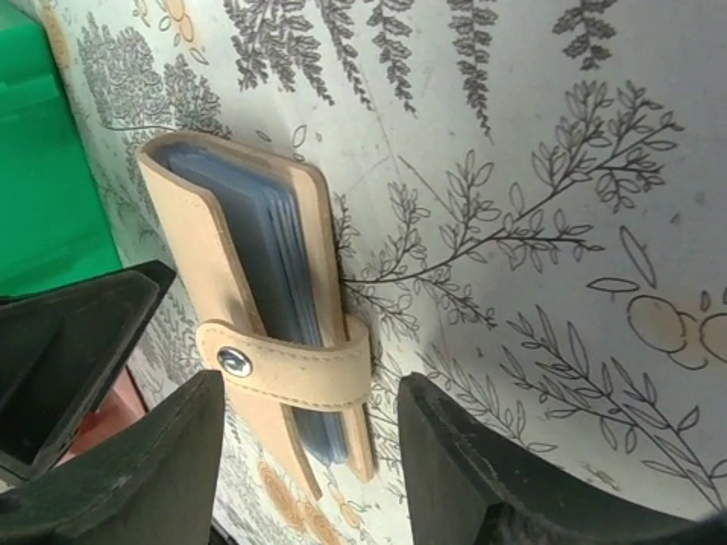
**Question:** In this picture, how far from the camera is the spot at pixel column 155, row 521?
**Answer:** 84 millimeters

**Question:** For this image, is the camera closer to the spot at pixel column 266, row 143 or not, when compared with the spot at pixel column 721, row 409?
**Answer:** No

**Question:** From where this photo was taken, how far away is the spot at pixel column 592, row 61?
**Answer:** 90 millimeters

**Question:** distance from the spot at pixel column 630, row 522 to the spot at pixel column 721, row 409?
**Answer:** 38 millimeters

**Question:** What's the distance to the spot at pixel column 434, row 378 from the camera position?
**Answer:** 155 millimeters

